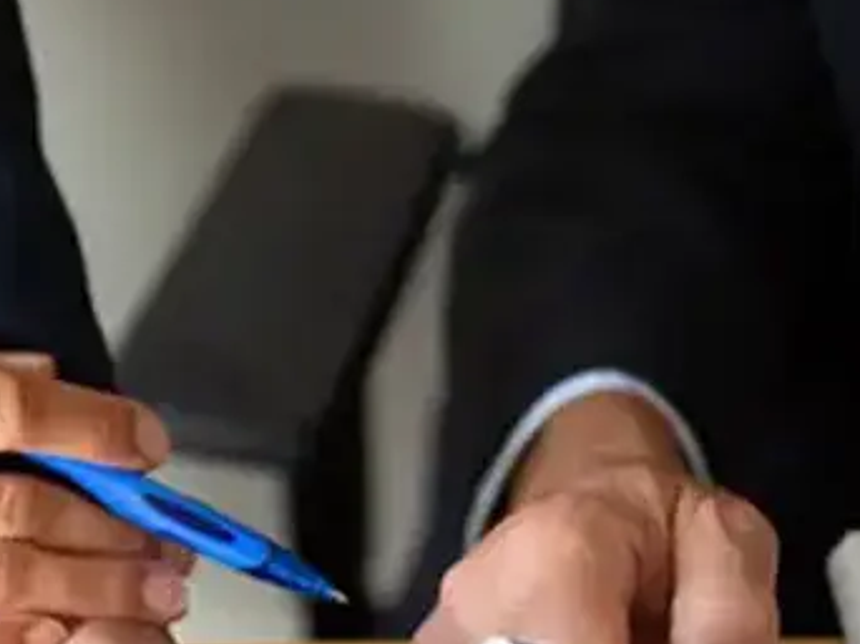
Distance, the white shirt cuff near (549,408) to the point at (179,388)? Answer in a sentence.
The direct distance between the white shirt cuff near (549,408) and the point at (179,388) works out to 13.5 cm.

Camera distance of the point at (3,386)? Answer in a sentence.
The distance from the camera to the point at (3,386) is 96.3 cm.

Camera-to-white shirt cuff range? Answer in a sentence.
The range from the camera to the white shirt cuff is 110.2 cm.

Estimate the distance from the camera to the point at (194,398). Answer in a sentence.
The distance between the camera and the point at (194,398) comes out to 117.5 cm.

